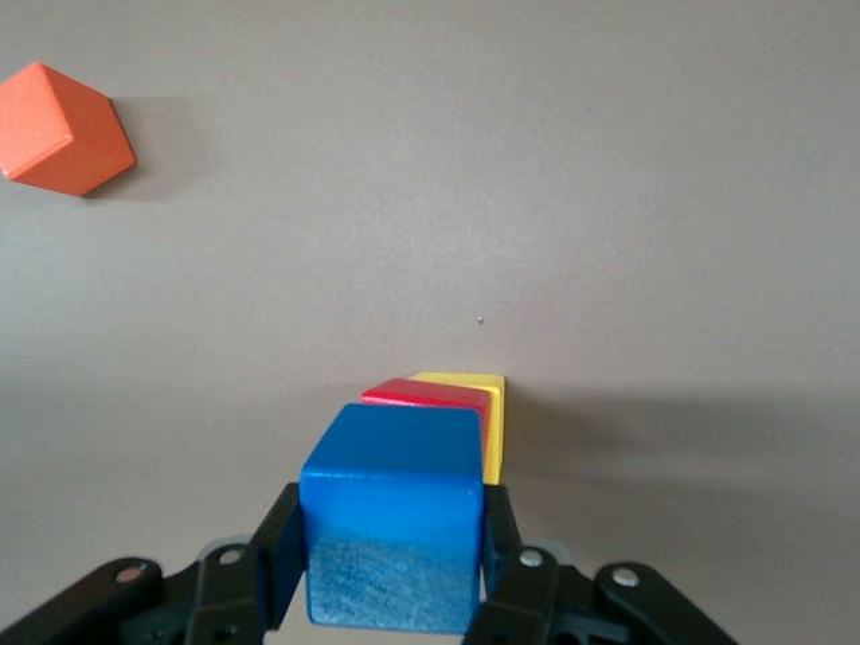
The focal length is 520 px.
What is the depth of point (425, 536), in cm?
14.1
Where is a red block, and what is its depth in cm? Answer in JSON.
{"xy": [427, 393], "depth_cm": 21.3}
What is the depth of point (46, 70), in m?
0.290
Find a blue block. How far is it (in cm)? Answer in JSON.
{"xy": [393, 531], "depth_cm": 14.1}
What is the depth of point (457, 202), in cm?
29.2
